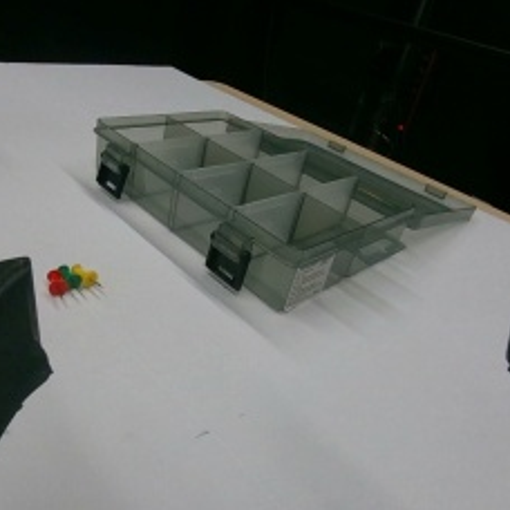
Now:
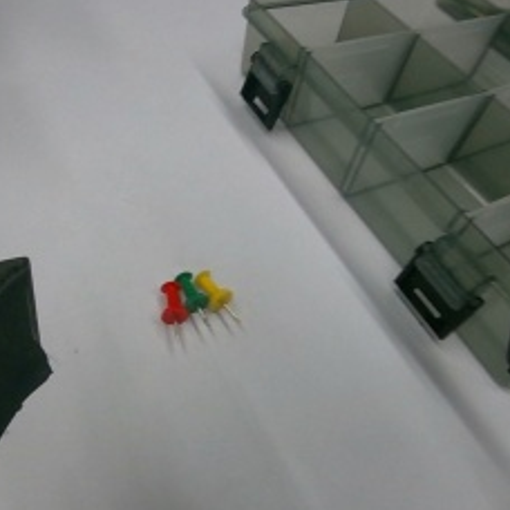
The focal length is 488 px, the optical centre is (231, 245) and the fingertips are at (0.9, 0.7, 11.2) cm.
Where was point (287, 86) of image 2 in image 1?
[126, 167]
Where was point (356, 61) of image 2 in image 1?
[172, 153]
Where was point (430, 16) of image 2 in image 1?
[218, 133]
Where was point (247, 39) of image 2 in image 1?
[97, 146]
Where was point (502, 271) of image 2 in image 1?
[259, 234]
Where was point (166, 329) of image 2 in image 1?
[53, 299]
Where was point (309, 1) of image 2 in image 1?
[139, 125]
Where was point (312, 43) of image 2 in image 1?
[140, 141]
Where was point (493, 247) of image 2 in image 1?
[253, 224]
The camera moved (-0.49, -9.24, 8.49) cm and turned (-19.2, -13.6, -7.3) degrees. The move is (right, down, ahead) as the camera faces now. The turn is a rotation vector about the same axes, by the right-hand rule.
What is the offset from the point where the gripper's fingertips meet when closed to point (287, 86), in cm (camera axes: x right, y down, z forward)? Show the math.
In image 1: (126, 167)
Lens distortion: small
With the camera's turn undone = (126, 167) rotated by (19.2, 13.6, 7.3) degrees = (262, -21)
Shift in y = -21 - 86 = -107 px
Pixels from centre = -21 - 245 = -266 px
Depth = (focal length * move down - pixels from centre * move ahead) / shift = (488 * (-9.24) - (-266) * 8.49) / (-107) = (-4509.12 - (-2258.34)) / (-107) = -2250.78 / (-107) = 21.0 cm
Right of the camera = (x - centre x) * depth / focal length = (287 - 231) * 21.0 / 488 = 2.4 cm
Down from the camera = (y - centre y) * depth / focal length = (86 - 245) * 21.0 / 488 = -6.8 cm
Offset = (right, down, depth) - fingertips = (2.4, -6.8, 21.0) - (0.9, 0.7, 11.2) = (1.5, -7.5, 9.8) cm
Between the fingers? no
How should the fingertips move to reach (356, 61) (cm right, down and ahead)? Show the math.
In image 1: (172, 153)
Lens distortion: small
With the camera's turn undone = (172, 153) rotated by (19.2, 13.6, 7.3) degrees = (315, -36)
Shift in y = -36 - 61 = -97 px
Pixels from centre = -36 - 245 = -281 px
Depth = (focal length * move down - pixels from centre * move ahead) / shift = (488 * (-9.24) - (-281) * 8.49) / (-97) = (-4509.12 - (-2385.69)) / (-97) = -2123.43 / (-97) = 21.9 cm
Right of the camera = (x - centre x) * depth / focal length = (356 - 231) * 21.9 / 488 = 5.6 cm
Down from the camera = (y - centre y) * depth / focal length = (61 - 245) * 21.9 / 488 = -8.3 cm
Offset = (right, down, depth) - fingertips = (5.6, -8.3, 21.9) - (0.9, 0.7, 11.2) = (4.7, -9.0, 10.7) cm
Between the fingers? no
